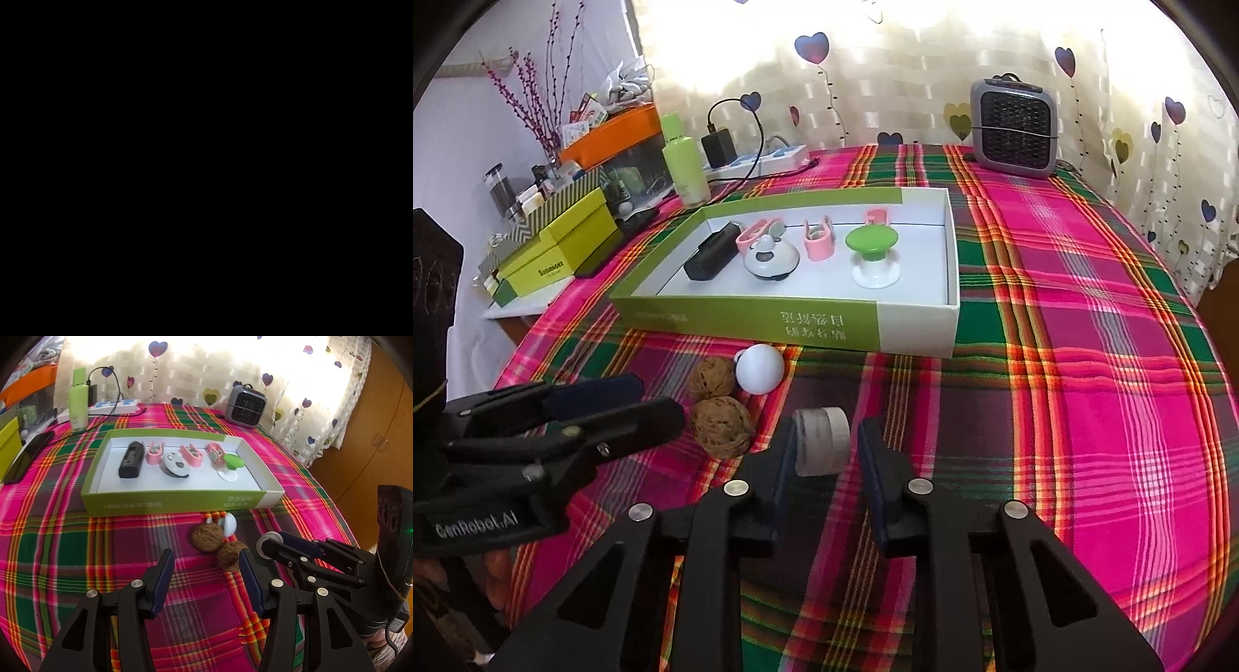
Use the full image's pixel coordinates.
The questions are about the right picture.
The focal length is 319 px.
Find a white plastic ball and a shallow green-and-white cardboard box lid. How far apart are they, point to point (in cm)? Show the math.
White plastic ball: at (760, 370), depth ≈ 15.0 cm
Shallow green-and-white cardboard box lid: at (919, 331), depth ≈ 14.6 cm
Offset in the image plane ≈ 7.8 cm
Depth offset = 15.0 - 14.6 = 0.4 cm
Distance = √(offset in the image plane² + depth offset²) = √(7.8² + 0.4²) = 7.8 cm
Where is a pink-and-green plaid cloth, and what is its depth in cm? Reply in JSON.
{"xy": [1084, 362], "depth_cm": 13.1}
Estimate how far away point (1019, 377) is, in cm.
13.8
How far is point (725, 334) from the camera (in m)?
0.192
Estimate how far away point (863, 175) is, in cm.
36.3
